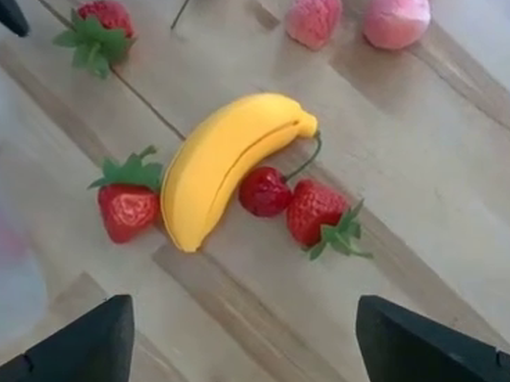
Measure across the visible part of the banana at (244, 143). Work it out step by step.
Real size ≈ 9.0 cm
Edge pixels: (161, 222), (292, 99)
Size in the image = sqrt((292 - 161)^2 + (222 - 99)^2) = 180 px
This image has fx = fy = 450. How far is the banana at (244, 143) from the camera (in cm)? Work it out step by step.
Depth = focal length * real size / size in the image = 450 * 9.0 / 180 = 22.5 cm
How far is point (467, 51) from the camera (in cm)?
24.5
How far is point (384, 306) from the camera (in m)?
0.100
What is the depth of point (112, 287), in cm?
24.4
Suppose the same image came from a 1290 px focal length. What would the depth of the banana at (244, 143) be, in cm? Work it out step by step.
Depth = focal length * real size / size in the image = 1290 * 9.0 / 180 = 64.5 cm
